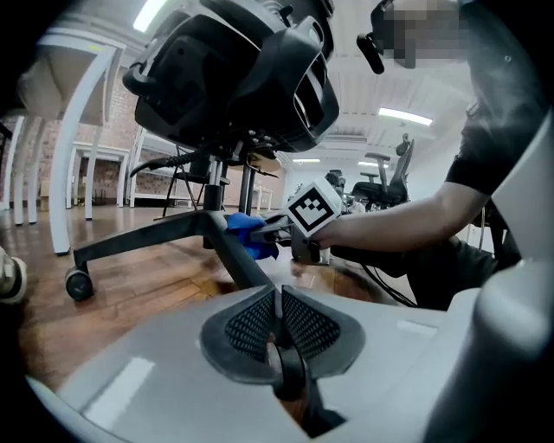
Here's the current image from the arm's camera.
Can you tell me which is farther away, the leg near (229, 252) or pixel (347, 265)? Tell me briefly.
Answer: The farther one is pixel (347, 265).
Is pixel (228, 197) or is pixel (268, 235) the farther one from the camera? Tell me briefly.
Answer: Probably pixel (228, 197).
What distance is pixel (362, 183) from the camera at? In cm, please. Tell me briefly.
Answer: That's 112.9 cm.
